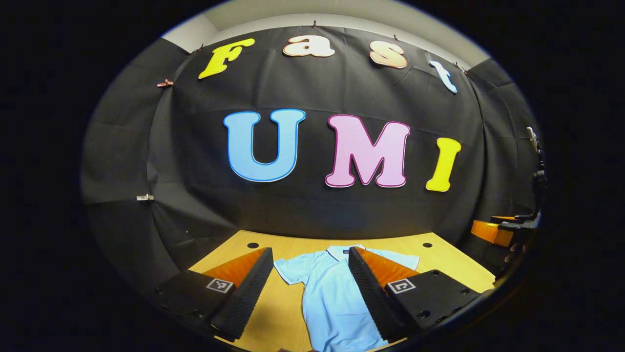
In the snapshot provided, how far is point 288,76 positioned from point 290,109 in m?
0.190

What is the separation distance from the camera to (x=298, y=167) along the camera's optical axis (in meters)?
0.598

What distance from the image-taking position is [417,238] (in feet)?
2.139

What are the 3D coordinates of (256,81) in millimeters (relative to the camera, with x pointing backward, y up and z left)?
(-529, 484, 261)

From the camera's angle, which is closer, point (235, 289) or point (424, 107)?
point (235, 289)

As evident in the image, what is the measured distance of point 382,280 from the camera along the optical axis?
0.078 metres

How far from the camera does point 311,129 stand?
57.0cm

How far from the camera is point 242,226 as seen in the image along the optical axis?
2.383 feet

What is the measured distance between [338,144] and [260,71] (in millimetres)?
529

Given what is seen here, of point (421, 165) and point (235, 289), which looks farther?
point (421, 165)

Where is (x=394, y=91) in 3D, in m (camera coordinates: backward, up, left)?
(-0.547, 0.454, -0.358)

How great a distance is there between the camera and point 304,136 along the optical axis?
57.4 cm

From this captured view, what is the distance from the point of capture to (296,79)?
53.4 centimetres

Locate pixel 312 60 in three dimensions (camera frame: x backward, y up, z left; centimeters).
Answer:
(-51.8, 61.2, 1.3)

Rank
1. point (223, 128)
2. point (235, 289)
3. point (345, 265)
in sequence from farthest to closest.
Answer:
point (223, 128) > point (345, 265) > point (235, 289)

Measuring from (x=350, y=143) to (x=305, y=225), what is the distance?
449 mm

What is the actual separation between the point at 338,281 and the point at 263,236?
0.456 m

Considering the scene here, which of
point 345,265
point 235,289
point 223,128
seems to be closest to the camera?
point 235,289

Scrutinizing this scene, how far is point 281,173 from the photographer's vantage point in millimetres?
595

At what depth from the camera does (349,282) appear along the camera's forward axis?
396mm

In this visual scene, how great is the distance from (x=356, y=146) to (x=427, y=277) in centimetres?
56.7

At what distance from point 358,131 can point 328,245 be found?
569mm

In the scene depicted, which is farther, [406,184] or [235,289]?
[406,184]
